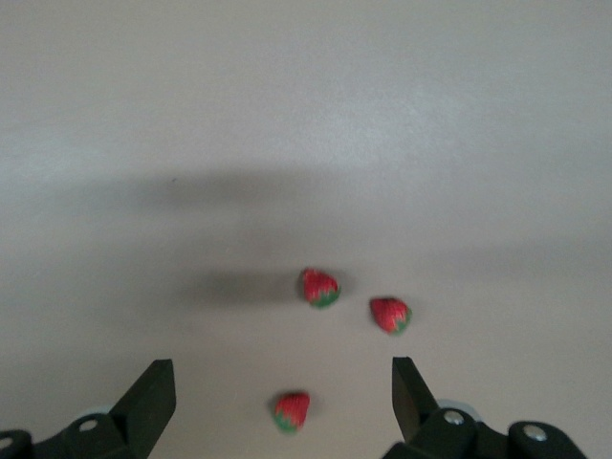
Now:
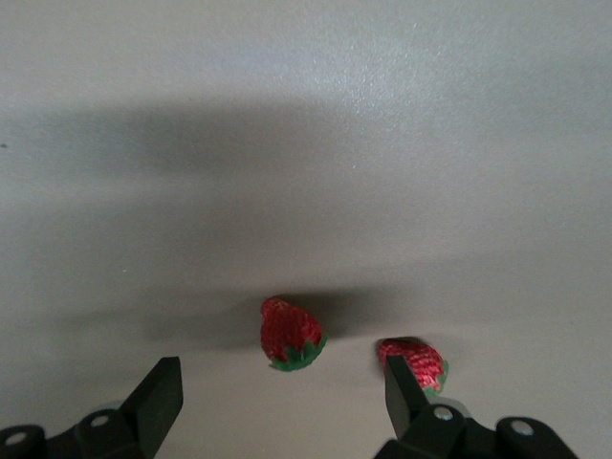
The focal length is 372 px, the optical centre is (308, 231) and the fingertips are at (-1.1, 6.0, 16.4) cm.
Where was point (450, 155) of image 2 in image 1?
[410, 190]
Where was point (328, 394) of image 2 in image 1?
[340, 333]
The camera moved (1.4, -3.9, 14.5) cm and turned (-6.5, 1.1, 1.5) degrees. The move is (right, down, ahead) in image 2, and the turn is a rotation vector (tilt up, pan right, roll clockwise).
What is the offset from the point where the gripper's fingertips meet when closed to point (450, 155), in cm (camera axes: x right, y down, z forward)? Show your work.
In image 1: (410, 190)
Lens distortion: small
Without the rotation = (410, 190) rotated by (6.5, -1.1, -1.5) degrees = (403, 144)
Parallax in x = 403 - 450 = -47 px
Pixels from centre = 403 - 308 = 95 px
Depth = (focal length × move right - pixels from centre × move ahead) / parallax = (372 × 1.4 - 95 × 14.5) / (-47) = (520.8 - 1377.5) / (-47) = -856.7 / (-47) = 18.2 cm
Right of the camera = (x - centre x) × depth / focal length = (450 - 308) × 18.2 / 372 = 6.9 cm
Down from the camera = (y - centre y) × depth / focal length = (155 - 231) × 18.2 / 372 = -3.7 cm
From the fingertips = (right, down, depth) - fingertips = (6.9, -3.7, 18.2) - (-1.1, 6.0, 16.4) = (8.0, -9.7, 1.8) cm
Would the fingertips close on that exact spot? no
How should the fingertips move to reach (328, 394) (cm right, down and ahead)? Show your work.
In image 1: (340, 333)
Lens distortion: small
Without the rotation = (340, 333) rotated by (6.5, -1.1, -1.5) degrees = (334, 288)
Parallax in y = 288 - 394 = -106 px
Pixels from centre = 288 - 231 = 57 px
Depth = (focal length × move down - pixels from centre × move ahead) / parallax = (372 × (-3.9) - 57 × 14.5) / (-106) = (-1450.8 - 826.5) / (-106) = -2277.3 / (-106) = 21.5 cm
Right of the camera = (x - centre x) × depth / focal length = (328 - 308) × 21.5 / 372 = 1.2 cm
Down from the camera = (y - centre y) × depth / focal length = (394 - 231) × 21.5 / 372 = 9.4 cm
From the fingertips = (right, down, depth) - fingertips = (1.2, 9.4, 21.5) - (-1.1, 6.0, 16.4) = (2.3, 3.4, 5.1) cm
Would the fingertips close on that exact spot? no
